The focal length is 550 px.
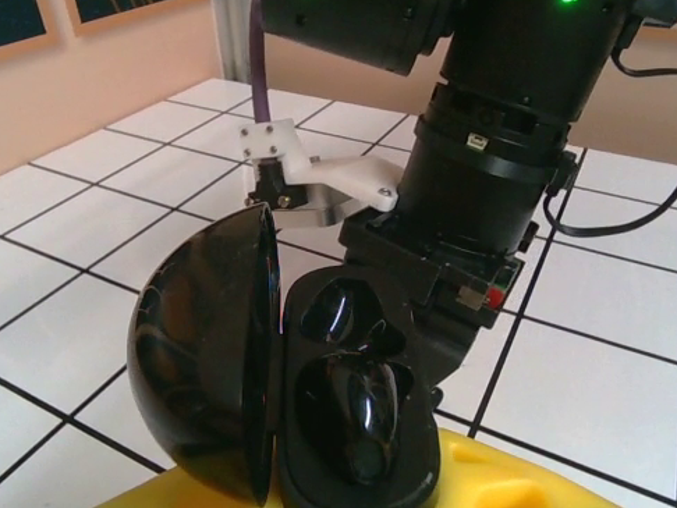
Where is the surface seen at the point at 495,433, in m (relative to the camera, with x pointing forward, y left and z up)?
(0.291, -0.083, -0.096)

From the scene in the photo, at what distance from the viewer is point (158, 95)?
2.288 ft

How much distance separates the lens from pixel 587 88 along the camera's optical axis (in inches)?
7.67

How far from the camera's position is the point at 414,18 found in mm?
185

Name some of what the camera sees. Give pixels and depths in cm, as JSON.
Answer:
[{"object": "black charging case", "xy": [365, 482], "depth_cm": 6.4}]

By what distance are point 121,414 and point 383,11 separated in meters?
0.249

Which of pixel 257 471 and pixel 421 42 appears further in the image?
pixel 421 42

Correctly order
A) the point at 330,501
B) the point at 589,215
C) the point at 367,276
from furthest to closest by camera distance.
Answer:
the point at 589,215
the point at 367,276
the point at 330,501

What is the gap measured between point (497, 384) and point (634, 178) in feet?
1.018

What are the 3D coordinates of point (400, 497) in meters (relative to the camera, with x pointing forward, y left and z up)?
(0.063, -0.007, -0.028)

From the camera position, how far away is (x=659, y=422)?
0.964ft

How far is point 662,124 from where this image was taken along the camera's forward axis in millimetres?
586

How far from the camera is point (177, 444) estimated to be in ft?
0.208

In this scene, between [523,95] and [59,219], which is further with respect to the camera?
[59,219]

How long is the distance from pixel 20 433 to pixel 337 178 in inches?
8.75

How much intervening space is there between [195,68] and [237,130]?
0.603ft

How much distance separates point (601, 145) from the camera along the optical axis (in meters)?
0.625

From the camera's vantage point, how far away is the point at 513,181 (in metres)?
0.204
